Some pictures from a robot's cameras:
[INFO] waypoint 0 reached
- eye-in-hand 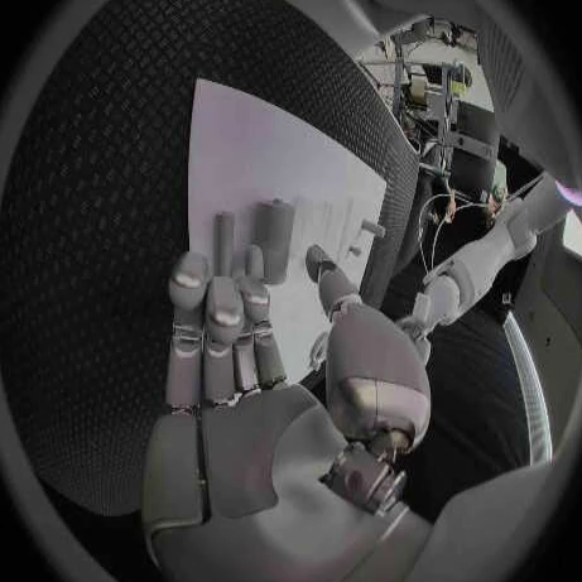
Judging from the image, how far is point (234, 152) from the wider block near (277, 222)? Around 5.9 centimeters.
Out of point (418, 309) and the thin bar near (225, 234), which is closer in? The thin bar near (225, 234).
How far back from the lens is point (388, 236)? Around 46.0 centimeters.
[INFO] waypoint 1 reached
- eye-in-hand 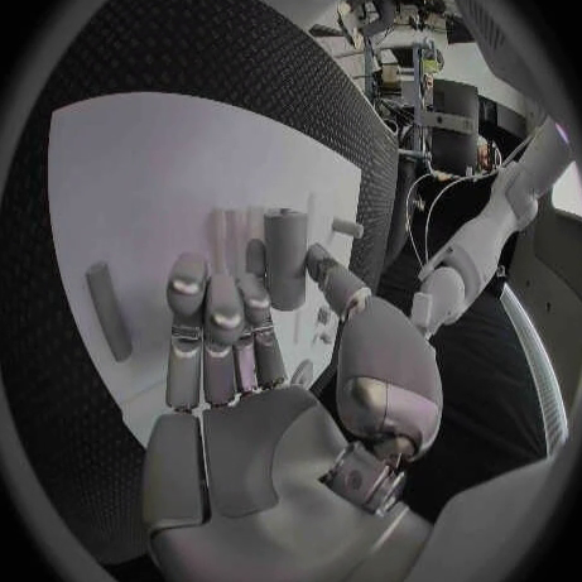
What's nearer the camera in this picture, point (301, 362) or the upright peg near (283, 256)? The upright peg near (283, 256).
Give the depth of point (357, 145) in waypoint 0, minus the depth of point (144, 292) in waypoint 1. 12.4 centimeters.
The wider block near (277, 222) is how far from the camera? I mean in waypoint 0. Around 13.3 centimeters.
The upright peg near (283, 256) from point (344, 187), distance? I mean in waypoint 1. Around 18.9 centimeters.
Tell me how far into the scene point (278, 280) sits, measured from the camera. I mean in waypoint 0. Around 15.6 centimeters.
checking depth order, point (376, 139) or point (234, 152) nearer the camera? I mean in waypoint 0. Point (234, 152).
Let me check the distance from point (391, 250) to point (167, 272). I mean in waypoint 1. Around 140.9 centimeters.
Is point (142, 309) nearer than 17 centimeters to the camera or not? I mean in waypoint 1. Yes.
